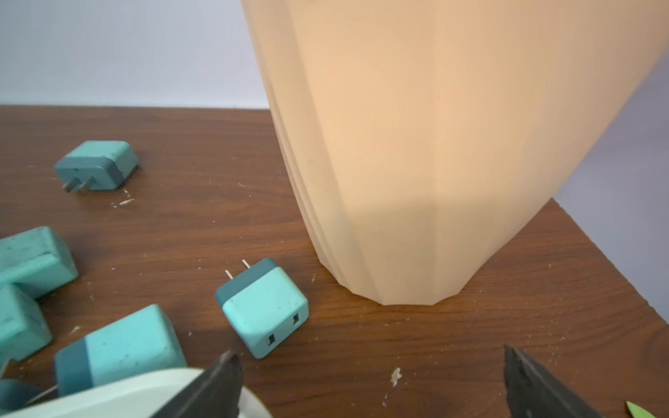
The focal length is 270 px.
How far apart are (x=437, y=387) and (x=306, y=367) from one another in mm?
83

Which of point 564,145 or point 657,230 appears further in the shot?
point 657,230

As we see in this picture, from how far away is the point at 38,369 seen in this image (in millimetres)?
177

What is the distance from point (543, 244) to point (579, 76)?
22.0cm

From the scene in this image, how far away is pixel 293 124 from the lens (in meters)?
0.110

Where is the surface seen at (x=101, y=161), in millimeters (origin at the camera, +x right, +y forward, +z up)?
(-213, 270, 40)

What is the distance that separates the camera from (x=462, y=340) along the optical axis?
0.594 feet

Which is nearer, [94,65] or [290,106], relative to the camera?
[290,106]

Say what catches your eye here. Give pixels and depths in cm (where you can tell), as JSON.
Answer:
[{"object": "white box", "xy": [92, 411]}, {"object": "peach flower pot", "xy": [446, 139], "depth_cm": 9.4}]

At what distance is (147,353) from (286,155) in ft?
0.415

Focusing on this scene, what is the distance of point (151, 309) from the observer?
171mm

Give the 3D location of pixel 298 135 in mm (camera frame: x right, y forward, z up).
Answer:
(-14, 112, 28)

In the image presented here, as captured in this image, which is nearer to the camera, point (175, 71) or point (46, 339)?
point (46, 339)

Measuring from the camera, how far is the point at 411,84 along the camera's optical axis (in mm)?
84

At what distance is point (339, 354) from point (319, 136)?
0.136 metres

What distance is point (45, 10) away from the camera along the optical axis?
36.6 centimetres

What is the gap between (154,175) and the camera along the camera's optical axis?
12.42 inches

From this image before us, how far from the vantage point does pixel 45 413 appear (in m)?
0.123
